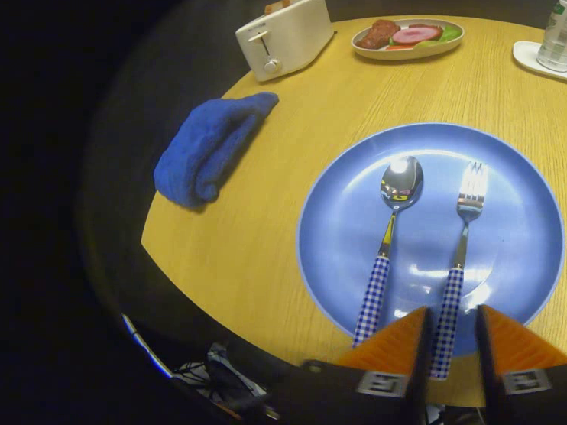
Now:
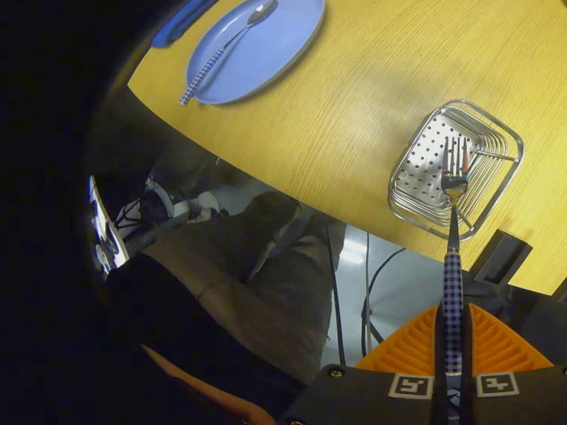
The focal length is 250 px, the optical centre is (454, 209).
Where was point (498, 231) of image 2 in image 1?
hidden
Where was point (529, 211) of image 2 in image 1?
hidden
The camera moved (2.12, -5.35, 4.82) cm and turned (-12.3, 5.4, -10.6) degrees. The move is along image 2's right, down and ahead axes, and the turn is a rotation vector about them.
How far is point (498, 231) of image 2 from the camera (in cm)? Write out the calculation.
Match in image 1: hidden, so can't triangulate
Estimated depth ≈ 31.8 cm
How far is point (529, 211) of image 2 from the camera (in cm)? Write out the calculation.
Match in image 1: hidden, so can't triangulate
Estimated depth ≈ 32.1 cm
